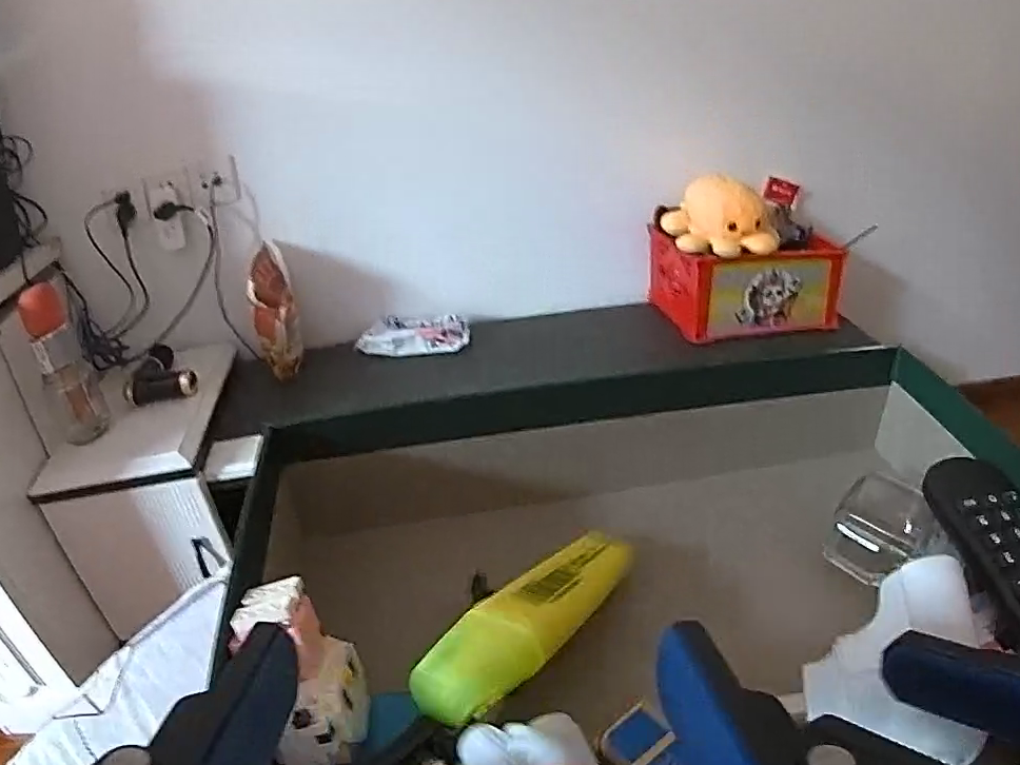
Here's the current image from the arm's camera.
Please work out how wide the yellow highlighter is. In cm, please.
2.4 centimeters
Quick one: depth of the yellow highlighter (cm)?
17.1 centimeters
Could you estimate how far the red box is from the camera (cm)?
100.8 centimeters
